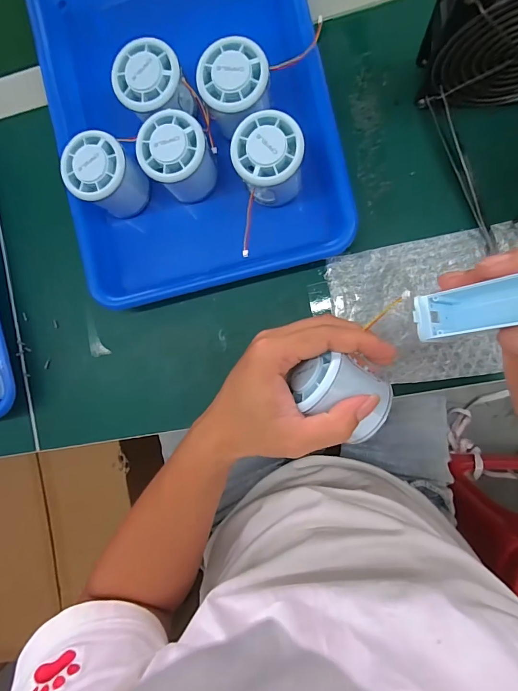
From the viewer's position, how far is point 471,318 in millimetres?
220

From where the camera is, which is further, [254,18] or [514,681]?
[254,18]

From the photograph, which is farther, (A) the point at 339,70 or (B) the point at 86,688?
(A) the point at 339,70

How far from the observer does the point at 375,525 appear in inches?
12.78

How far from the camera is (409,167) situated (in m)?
0.339

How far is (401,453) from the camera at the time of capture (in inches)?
18.79

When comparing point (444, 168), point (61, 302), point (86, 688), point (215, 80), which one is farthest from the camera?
point (61, 302)

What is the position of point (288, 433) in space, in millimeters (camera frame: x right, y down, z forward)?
(19, 56, 243)

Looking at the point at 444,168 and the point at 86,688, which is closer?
the point at 86,688

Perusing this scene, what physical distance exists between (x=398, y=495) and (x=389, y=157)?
33.2 centimetres

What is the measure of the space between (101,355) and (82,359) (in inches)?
0.86

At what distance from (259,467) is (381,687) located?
28.2 centimetres

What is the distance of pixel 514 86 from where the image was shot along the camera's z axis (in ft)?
0.973

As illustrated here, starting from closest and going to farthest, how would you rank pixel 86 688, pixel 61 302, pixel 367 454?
1. pixel 86 688
2. pixel 61 302
3. pixel 367 454

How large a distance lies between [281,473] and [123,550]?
19.1cm

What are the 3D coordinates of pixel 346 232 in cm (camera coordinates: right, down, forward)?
(7.5, -9.6, 32.5)

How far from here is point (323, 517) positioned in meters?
0.340

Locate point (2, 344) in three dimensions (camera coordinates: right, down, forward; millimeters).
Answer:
(-258, -1, 383)

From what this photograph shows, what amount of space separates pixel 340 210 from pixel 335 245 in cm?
3.0

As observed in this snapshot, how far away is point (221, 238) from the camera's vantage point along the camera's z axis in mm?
382

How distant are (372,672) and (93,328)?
0.354m

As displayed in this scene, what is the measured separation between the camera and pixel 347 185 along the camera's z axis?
0.323 meters

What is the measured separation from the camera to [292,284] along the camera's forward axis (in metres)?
0.359
